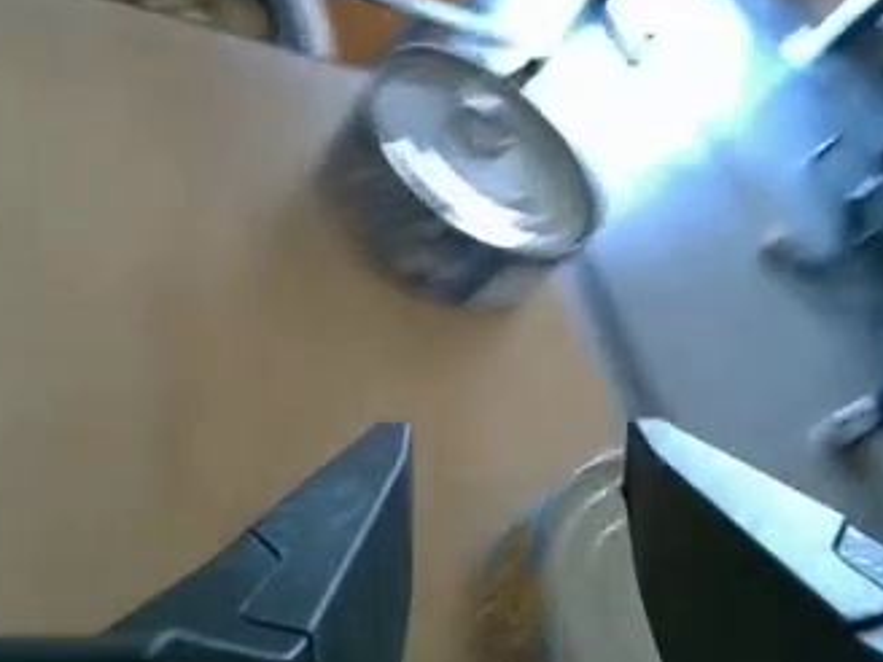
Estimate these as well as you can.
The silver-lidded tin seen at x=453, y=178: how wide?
75 mm
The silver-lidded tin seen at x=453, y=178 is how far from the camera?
254 mm
